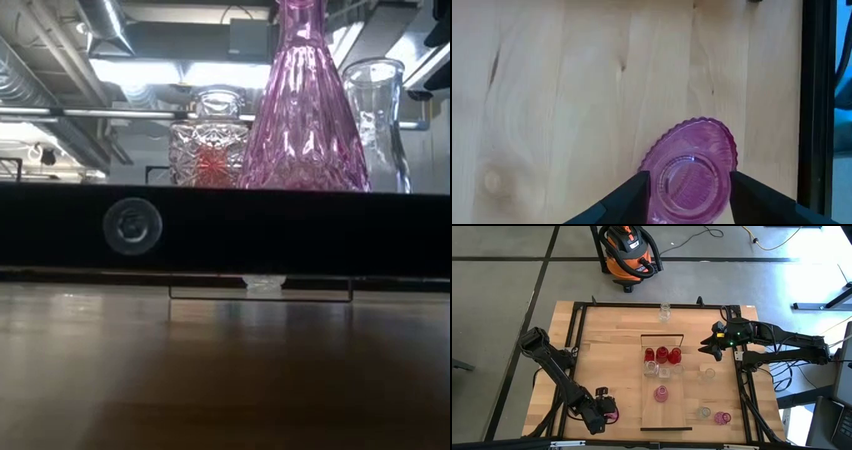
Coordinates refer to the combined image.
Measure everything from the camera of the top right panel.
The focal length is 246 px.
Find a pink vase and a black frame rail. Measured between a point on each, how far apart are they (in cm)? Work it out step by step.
Pink vase: pixel (687, 184), depth ≈ 11.1 cm
Black frame rail: pixel (815, 105), depth ≈ 19.3 cm
Offset in the image plane ≈ 11.9 cm
Depth offset = 19.3 − 11.1 = 8.2 cm
Total distance = √(offset in the image plane² + depth offset²) = √(11.9² + 8.2²) = 14.5 cm
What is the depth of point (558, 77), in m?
0.169
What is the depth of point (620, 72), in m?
0.175
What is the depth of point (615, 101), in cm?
17.5
